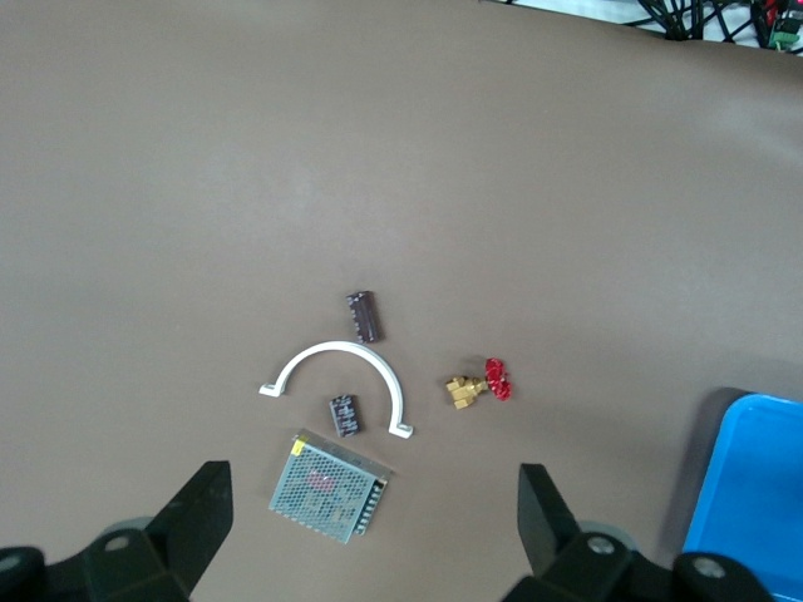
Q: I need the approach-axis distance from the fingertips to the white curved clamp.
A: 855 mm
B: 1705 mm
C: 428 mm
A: C
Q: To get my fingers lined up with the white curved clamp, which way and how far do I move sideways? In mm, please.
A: Right 2 mm.
